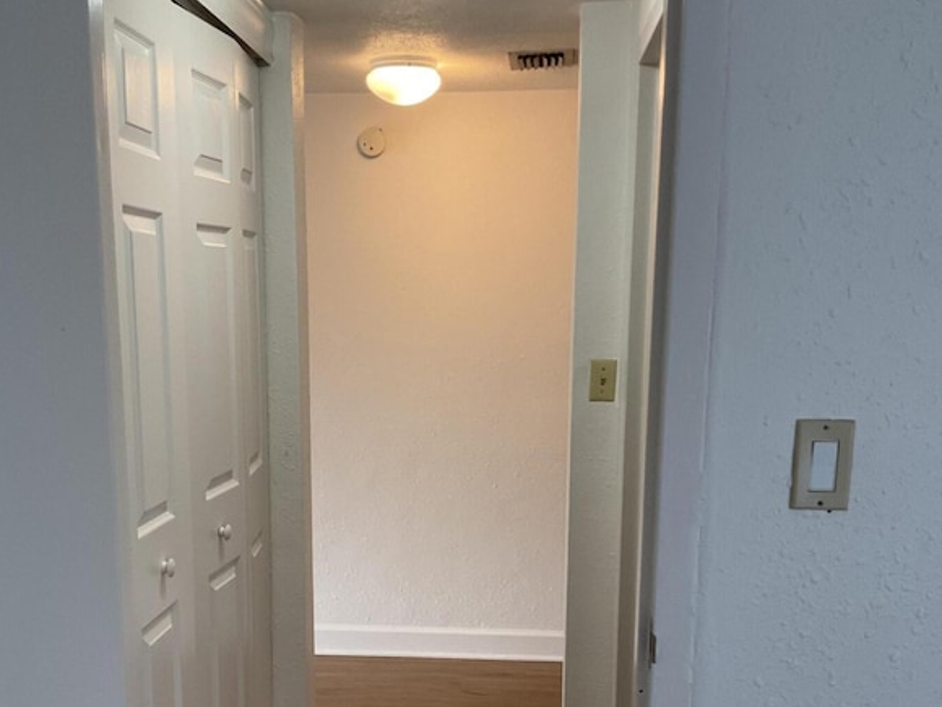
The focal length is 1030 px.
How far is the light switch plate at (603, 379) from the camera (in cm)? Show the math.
Endpoints: (603, 360), (601, 403)
True size: about 11.8 cm
Size in the image = sqrt((603 - 601)^2 + (403 - 360)^2) = 43 px
Distance = focal length * true size / size in the image = 1030 * 11.8 / 43 = 282.7 cm
